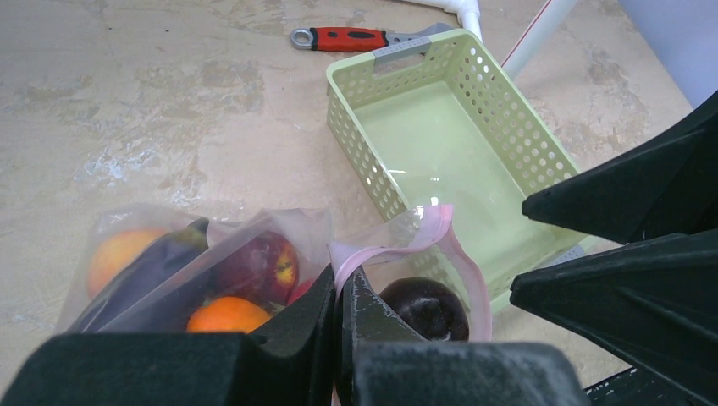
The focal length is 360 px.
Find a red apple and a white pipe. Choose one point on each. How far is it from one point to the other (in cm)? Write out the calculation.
Red apple: at (257, 272), depth ≈ 27.5 cm
White pipe: at (544, 29), depth ≈ 38.2 cm
Gap in the image plane ≈ 36.2 cm
Depth gap = 38.2 - 27.5 = 10.7 cm
Distance = √(gap in the image plane² + depth gap²) = √(36.2² + 10.7²) = 37.7 cm
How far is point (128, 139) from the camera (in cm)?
38.7
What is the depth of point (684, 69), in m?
0.67
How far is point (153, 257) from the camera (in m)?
0.24
